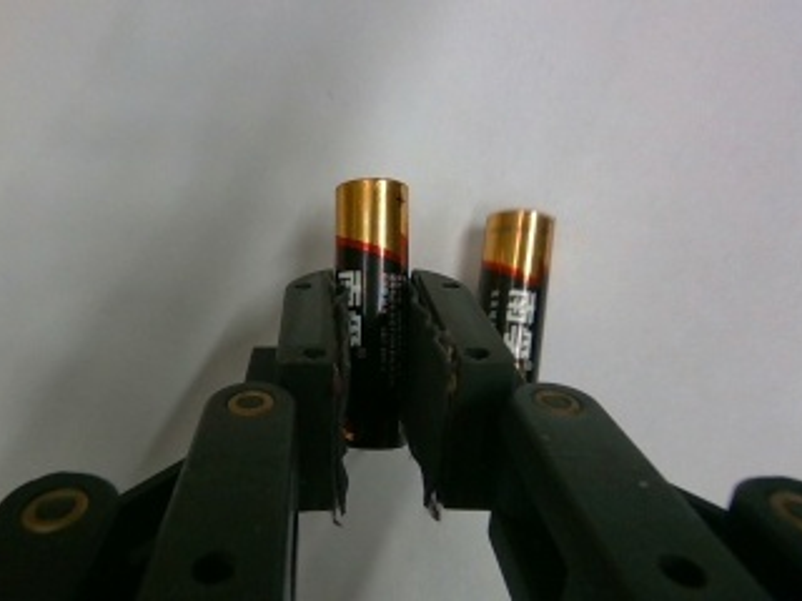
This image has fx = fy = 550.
approx. length of the battery @ [374, 196] - 4.4 centimeters.
sensor-to-battery @ [374, 196] distance - 8.6 centimeters.
